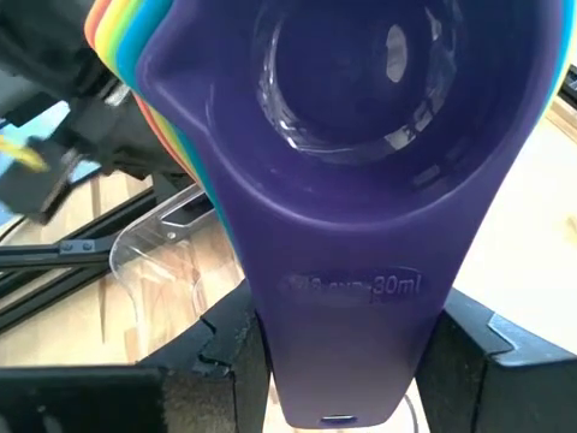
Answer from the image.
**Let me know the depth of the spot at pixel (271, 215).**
2.5 inches

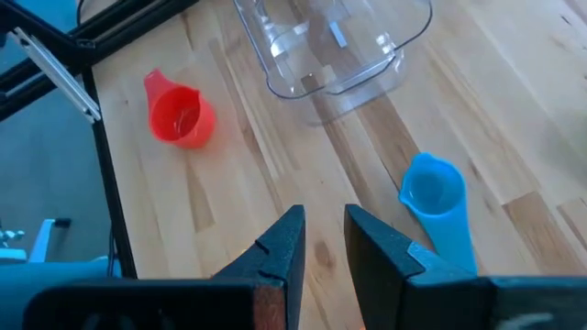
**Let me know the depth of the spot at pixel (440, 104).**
13.9 inches

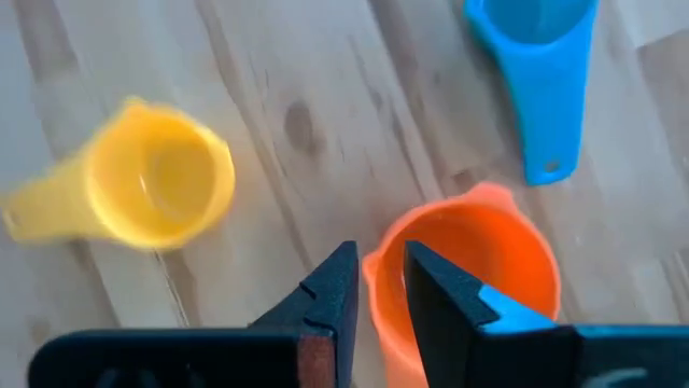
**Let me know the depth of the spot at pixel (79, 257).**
8.8 inches

